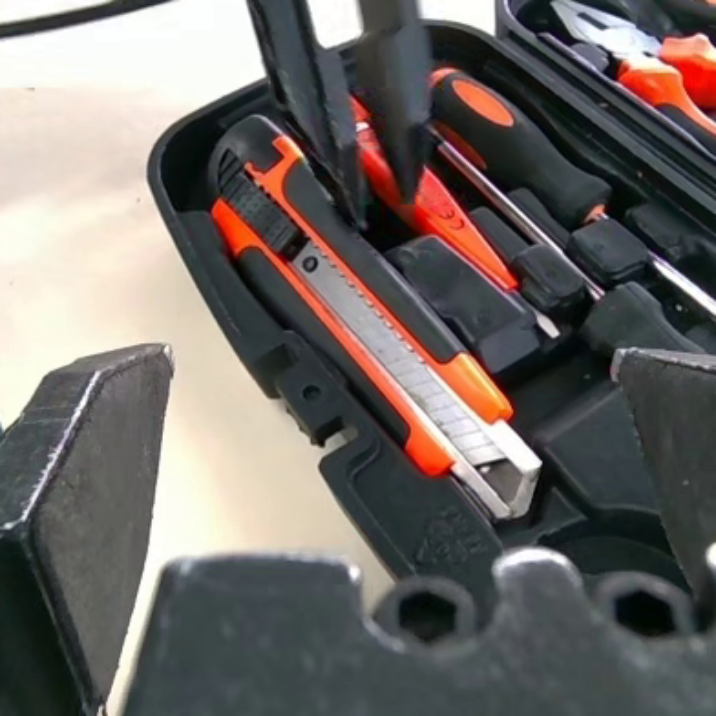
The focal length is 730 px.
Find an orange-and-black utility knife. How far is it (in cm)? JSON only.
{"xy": [322, 278], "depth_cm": 19.9}
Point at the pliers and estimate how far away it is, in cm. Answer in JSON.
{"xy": [678, 75], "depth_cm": 23.3}
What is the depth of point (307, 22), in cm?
19.7
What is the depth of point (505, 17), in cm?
25.8
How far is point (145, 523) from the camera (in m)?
0.088
